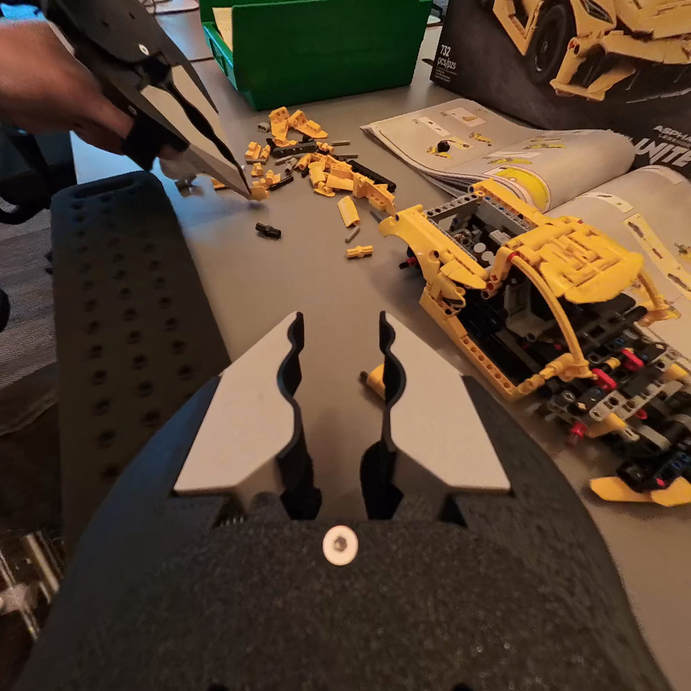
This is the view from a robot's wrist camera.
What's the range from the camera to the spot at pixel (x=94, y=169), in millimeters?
333

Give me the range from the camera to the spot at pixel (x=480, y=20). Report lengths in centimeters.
39

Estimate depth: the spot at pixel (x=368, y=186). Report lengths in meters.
0.30

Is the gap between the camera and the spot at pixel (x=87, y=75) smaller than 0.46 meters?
Yes

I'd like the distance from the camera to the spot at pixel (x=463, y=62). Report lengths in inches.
17

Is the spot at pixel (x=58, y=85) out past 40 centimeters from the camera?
No

